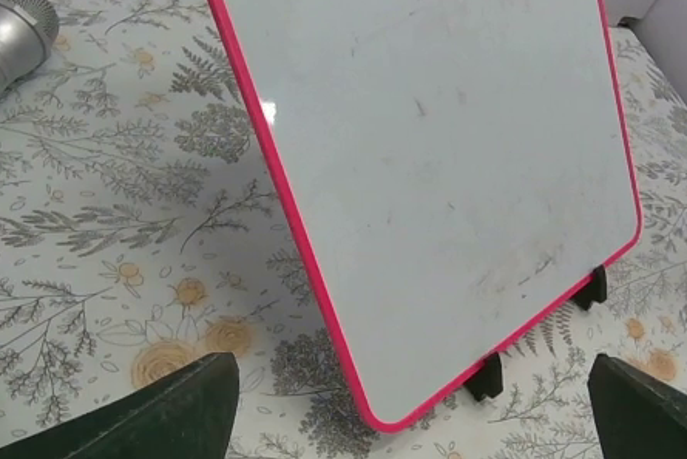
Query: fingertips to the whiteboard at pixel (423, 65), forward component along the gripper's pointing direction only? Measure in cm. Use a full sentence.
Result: The approach-axis offset between the TCP and the whiteboard at pixel (423, 65) is 26.2 centimetres.
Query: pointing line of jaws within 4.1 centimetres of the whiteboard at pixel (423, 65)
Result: no
